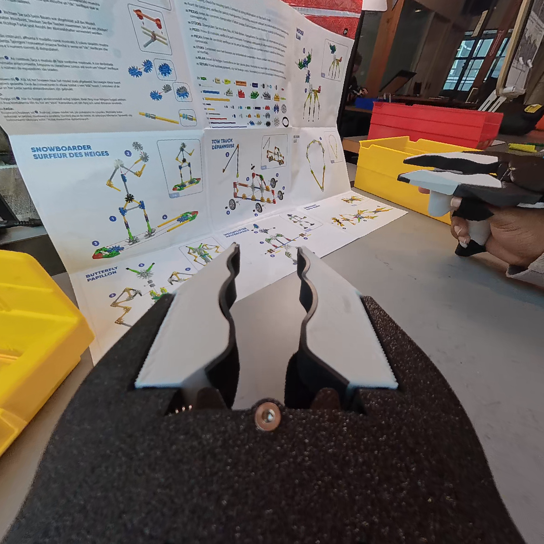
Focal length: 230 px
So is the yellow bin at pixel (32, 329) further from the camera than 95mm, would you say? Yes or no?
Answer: yes
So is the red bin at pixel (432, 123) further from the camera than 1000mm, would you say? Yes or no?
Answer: no
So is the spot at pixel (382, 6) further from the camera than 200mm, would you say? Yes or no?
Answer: yes
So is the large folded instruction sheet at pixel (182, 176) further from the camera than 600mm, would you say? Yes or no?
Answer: no
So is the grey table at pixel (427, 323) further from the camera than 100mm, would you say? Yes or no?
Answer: yes
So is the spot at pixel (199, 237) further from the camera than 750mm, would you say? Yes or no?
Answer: no
